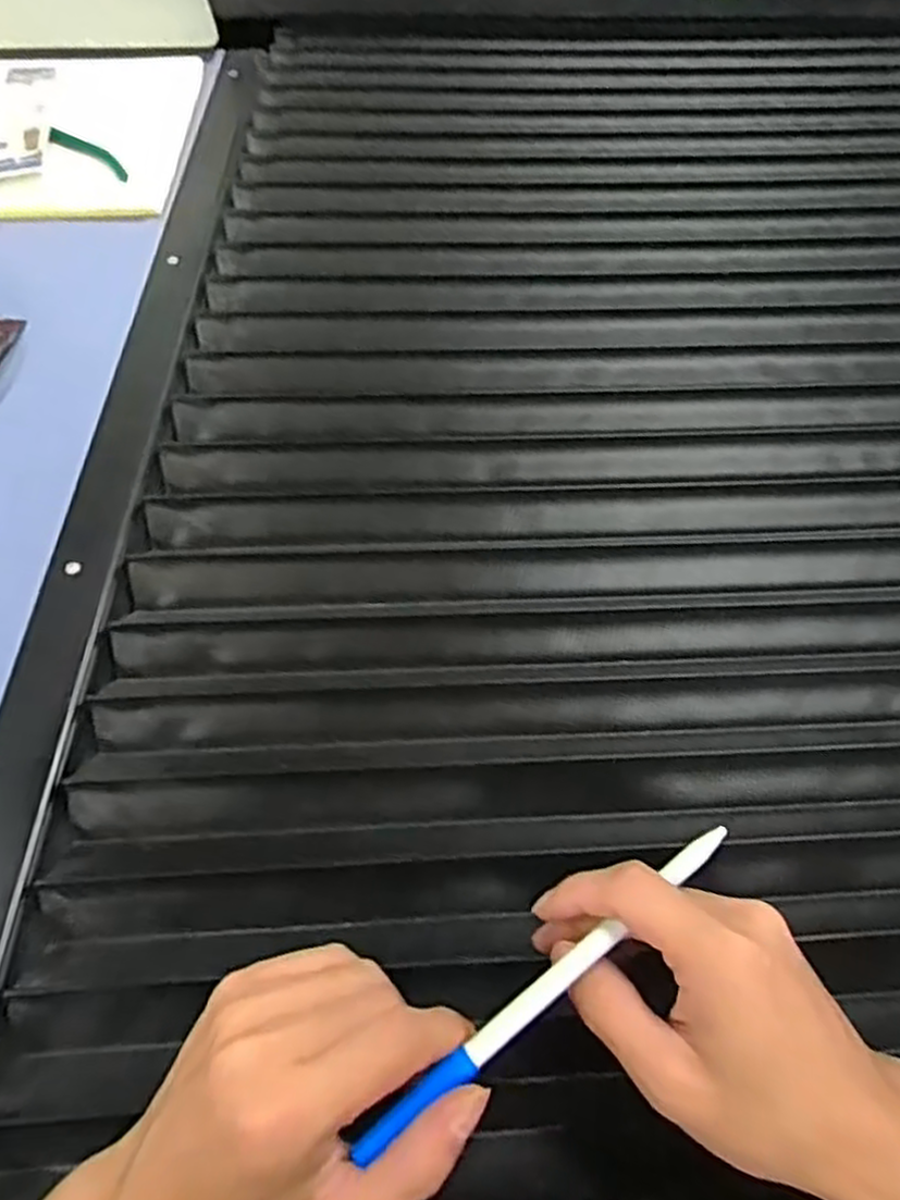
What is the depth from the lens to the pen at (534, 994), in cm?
28.8
